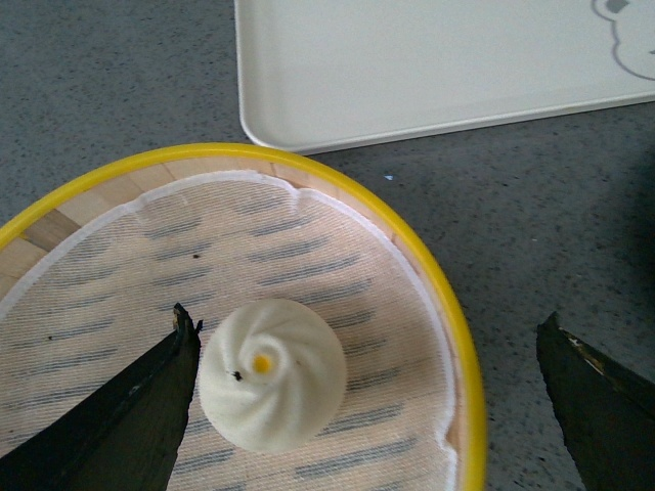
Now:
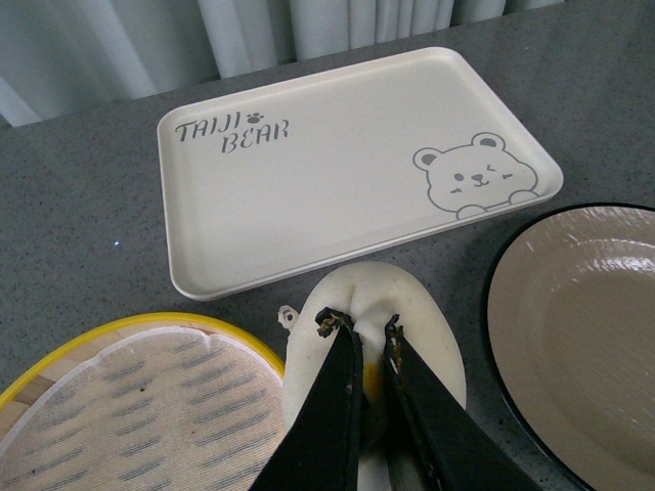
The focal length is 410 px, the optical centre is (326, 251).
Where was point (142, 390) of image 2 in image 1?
[196, 256]
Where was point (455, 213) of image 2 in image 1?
[653, 81]
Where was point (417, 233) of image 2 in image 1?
[597, 99]
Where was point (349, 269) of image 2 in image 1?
moved
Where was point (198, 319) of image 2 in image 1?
[289, 159]
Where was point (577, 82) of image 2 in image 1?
out of view
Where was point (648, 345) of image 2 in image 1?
out of view
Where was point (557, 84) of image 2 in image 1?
out of view
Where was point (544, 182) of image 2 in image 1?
out of view
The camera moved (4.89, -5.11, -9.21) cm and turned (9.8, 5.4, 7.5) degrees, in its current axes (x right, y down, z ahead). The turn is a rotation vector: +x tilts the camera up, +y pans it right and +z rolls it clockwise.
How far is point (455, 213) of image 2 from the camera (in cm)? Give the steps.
Same point in image 1: (653, 81)
Lens distortion: small
With the camera's turn undone = (653, 81) rotated by (-9.8, -5.4, -7.5) degrees = (561, 133)
Disparity in x = 561 - 455 = 106 px
Pixels from centre = 561 - 326 = 235 px
Depth = (focal length * move right - pixels from centre * move ahead) / disparity = (410 * 4.89 - 235 * (-9.21)) / 106 = (2004.9 - (-2164.35)) / 106 = 4169.25 / 106 = 39.3 cm
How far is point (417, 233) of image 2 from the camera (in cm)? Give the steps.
Same point in image 1: (597, 99)
Lens distortion: small
With the camera's turn undone = (597, 99) rotated by (-9.8, -5.4, -7.5) degrees = (518, 152)
Disparity in x = 518 - 417 = 101 px
Pixels from centre = 518 - 326 = 192 px
Depth = (focal length * move right - pixels from centre * move ahead) / disparity = (410 * 4.89 - 192 * (-9.21)) / 101 = (2004.9 - (-1768.32)) / 101 = 3773.22 / 101 = 37.4 cm
